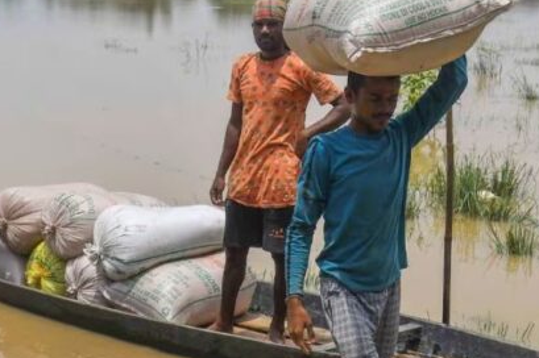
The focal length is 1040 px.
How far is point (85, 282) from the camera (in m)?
4.844
